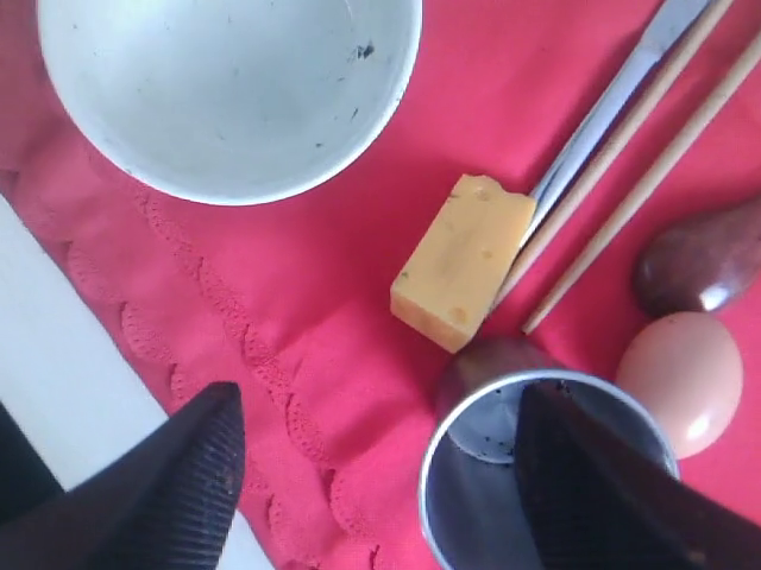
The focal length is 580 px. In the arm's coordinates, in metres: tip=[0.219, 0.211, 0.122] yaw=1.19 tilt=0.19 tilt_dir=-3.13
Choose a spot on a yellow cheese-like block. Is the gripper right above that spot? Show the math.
Yellow cheese-like block: pixel (445, 290)
Going straight down, the gripper lands at: (397, 307)
Error right in the picture ≈ 0.017 m
Error up in the picture ≈ 0.008 m
Picture right, in the arm's axes = (cos(yaw), sin(yaw)) = (cos(1.19), sin(1.19)) = (0.372, 0.928)
Picture up, in the arm's axes = (-sin(yaw), cos(yaw)) = (-0.928, 0.372)
Move = error right · picture right + error up · picture up = 0.017 · (0.372, 0.928) + 0.008 · (-0.928, 0.372) = (-0.001, 0.019) m
New position = tip + move = (0.219, 0.211) + (-0.001, 0.019) = (0.218, 0.230) m
Length of the move = √((-0.001)² + 0.019²) = 0.019 m
Lined up (within 0.02 m)? 0.019 < 0.02, so yes
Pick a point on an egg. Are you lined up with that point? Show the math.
Egg: pixel (680, 367)
Going straight down, the gripper lands at: (397, 307)
Error right in the picture ≈ 0.104 m
Error up in the picture ≈ -0.019 m
Picture right, in the arm's axes = (cos(yaw), sin(yaw)) = (cos(1.19), sin(1.19)) = (0.372, 0.928)
Picture up, in the arm's axes = (-sin(yaw), cos(yaw)) = (-0.928, 0.372)
Move = error right · picture right + error up · picture up = 0.104 · (0.372, 0.928) + (-0.019) · (-0.928, 0.372) = (0.056, 0.089) m
New position = tip + move = (0.219, 0.211) + (0.056, 0.089) = (0.275, 0.300) m
Length of the move = √(0.056² + 0.089²) = 0.105 m
Lined up (within 0.02 m)? 0.105 ≥ 0.02, so no
